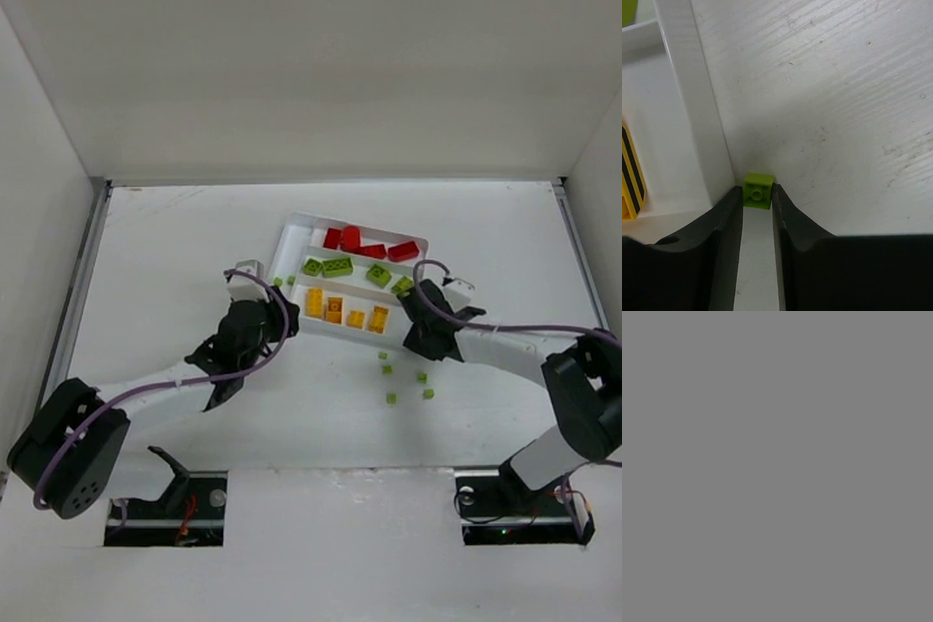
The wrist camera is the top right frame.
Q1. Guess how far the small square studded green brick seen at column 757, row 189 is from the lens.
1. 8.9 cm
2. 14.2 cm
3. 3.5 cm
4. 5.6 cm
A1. 2.

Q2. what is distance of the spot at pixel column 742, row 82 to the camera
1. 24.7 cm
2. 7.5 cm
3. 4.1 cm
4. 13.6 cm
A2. 4.

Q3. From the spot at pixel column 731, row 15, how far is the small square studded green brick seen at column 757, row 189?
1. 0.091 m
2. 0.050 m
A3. 1.

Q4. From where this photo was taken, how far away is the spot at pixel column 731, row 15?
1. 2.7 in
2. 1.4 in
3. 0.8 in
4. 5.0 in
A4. 4.

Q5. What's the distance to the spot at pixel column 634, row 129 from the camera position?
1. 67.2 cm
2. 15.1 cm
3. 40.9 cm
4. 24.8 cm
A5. 2.

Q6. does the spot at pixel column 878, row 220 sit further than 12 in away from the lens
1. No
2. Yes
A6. 1.

